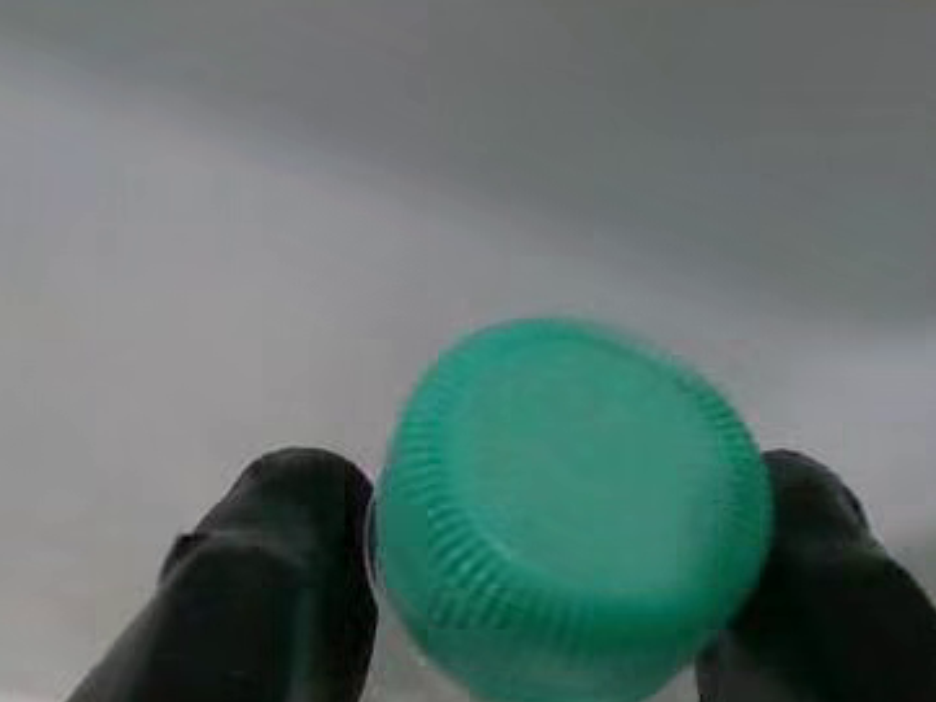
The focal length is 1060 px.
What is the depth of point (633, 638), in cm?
7.6
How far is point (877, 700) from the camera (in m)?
0.066
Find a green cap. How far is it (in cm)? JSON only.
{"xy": [574, 509], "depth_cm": 7.8}
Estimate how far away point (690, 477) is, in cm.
8.0
